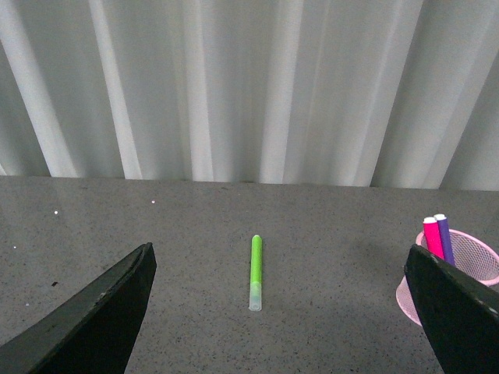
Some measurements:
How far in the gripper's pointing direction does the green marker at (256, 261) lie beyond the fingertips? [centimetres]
Approx. 26.8cm
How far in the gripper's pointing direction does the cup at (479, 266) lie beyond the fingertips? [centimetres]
Approx. 20.1cm
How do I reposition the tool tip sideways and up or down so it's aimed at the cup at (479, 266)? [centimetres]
27.2cm right; 19.7cm down
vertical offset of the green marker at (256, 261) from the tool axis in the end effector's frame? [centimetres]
24.9cm down
